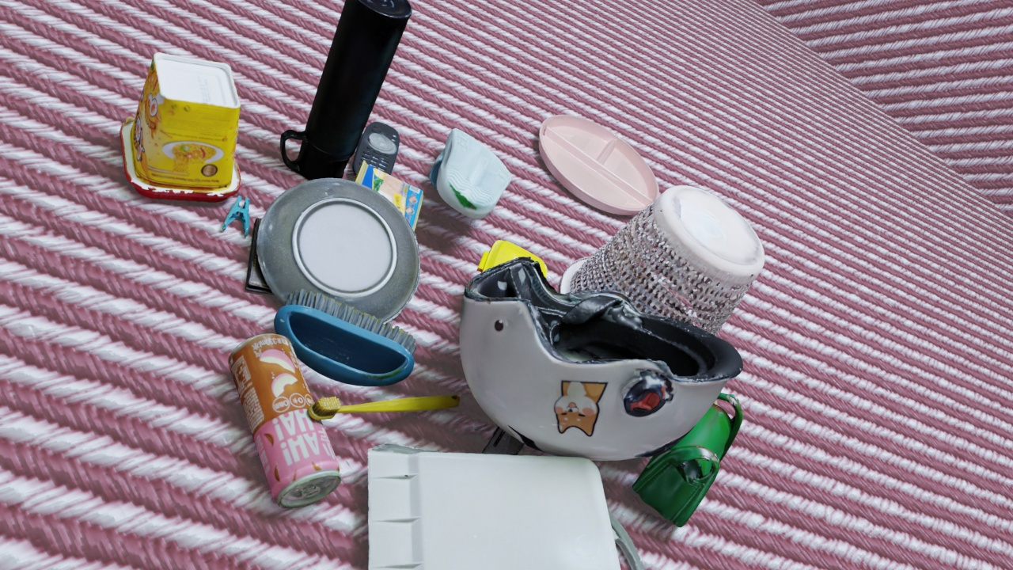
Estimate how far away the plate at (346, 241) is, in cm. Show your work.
Edges: (253, 248), (418, 248)
True size across the line of sight ~ 17.7 cm
Apparent size = 418 - 253 = 165 px
Focal length ~ 730 px
Depth = focal length * true size / apparent size = 730 * 17.7 / 165 = 78.3 cm
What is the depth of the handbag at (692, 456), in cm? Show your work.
Edges: (733, 395), (656, 510)
True size across the line of sight ~ 15.0 cm
Apparent size = sqrt((733 - 656)**2 + (510 - 395)**2) = 138 px
Depth = focal length * true size / apparent size = 730 * 15.0 / 138 = 79.3 cm
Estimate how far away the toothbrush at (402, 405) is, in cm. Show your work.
Edges: (308, 409), (458, 396)
True size across the line of sight ~ 14.1 cm
Apparent size = sqrt((458 - 308)**2 + (409 - 396)**2) = 151 px
Depth = focal length * true size / apparent size = 730 * 14.1 / 151 = 68.2 cm
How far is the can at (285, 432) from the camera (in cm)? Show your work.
Edges: (256, 336), (313, 503)
True size across the line of sight ~ 15.4 cm
Apparent size = sqrt((313 - 256)**2 + (503 - 336)**2) = 176 px
Depth = focal length * true size / apparent size = 730 * 15.4 / 176 = 63.9 cm
